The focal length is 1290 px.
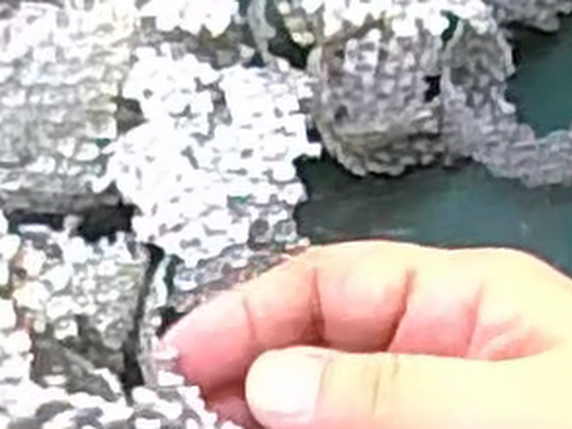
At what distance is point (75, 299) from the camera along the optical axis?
1.079 feet

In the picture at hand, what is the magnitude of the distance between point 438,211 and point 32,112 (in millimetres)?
123

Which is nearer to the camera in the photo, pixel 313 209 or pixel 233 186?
pixel 233 186

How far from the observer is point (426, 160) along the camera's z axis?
40.5 centimetres

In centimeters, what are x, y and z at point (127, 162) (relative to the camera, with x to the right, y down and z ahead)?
(-4.1, -1.4, 35.1)

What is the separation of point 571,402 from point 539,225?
15.9 cm

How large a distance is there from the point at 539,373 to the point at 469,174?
0.170 meters

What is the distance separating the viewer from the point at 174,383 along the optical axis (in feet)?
0.876

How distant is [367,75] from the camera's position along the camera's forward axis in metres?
0.413

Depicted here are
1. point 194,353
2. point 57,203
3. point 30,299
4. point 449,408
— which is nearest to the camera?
point 449,408

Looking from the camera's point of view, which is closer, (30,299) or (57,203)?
(30,299)

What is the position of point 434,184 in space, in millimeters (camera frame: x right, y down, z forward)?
(46, -9, 401)

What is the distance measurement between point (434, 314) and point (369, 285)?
0.58 inches

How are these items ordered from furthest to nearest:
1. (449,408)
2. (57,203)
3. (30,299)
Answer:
(57,203), (30,299), (449,408)

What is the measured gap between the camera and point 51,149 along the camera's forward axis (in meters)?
0.361

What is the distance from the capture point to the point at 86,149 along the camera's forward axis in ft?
1.205

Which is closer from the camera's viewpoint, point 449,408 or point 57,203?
point 449,408

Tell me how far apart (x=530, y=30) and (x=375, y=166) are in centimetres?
6.7

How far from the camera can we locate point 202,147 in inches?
13.86

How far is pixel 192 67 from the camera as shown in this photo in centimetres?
37.2

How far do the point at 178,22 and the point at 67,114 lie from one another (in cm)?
4.3

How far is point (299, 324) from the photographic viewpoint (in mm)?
271

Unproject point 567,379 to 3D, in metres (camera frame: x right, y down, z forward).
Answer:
(0.051, 0.030, 0.233)
